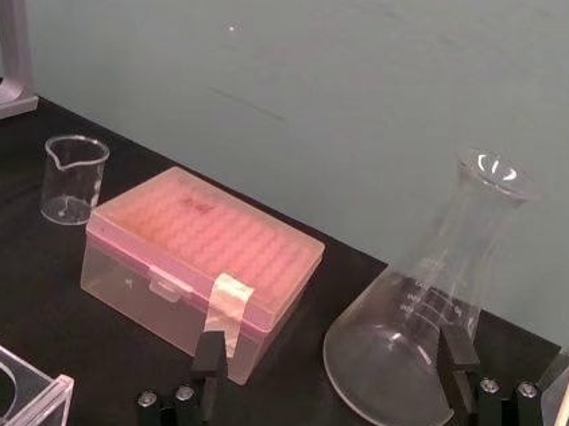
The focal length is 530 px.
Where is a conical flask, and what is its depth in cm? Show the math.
Pixel: (382, 344)
Edges: (371, 421), (474, 149)
Size in the image = √((474 − 371)² + (421 − 149)²) = 291 px
Real size ≈ 15.7 cm
Depth = focal length × real size / size in the image = 530 × 15.7 / 291 = 28.6 cm
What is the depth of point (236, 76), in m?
0.72
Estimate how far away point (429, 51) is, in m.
0.62
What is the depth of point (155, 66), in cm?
75.4
